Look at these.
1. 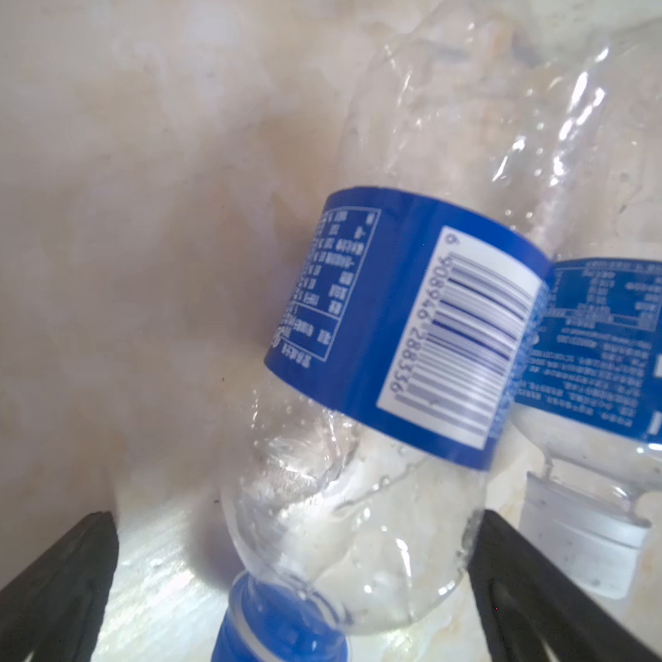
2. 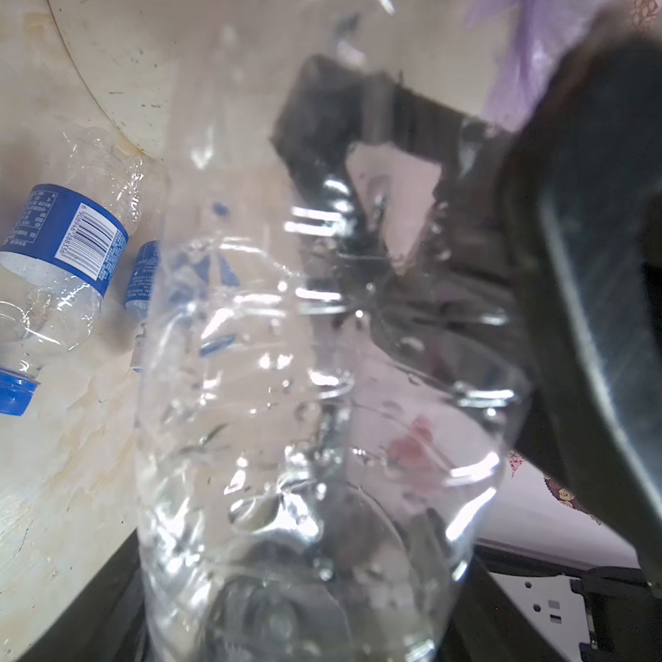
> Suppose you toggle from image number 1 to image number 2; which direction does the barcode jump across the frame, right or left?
left
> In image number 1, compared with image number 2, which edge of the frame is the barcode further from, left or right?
left
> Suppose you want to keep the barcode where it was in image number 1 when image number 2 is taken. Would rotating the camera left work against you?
no
